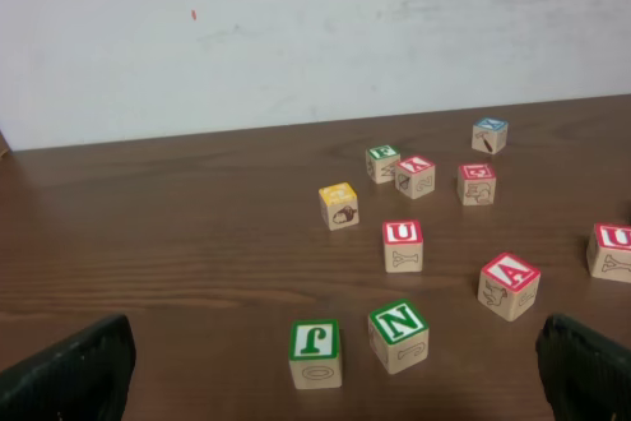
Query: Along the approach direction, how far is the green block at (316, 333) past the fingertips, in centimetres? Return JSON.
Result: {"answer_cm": 12.5}
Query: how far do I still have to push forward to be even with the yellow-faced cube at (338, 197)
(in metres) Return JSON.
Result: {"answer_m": 0.276}
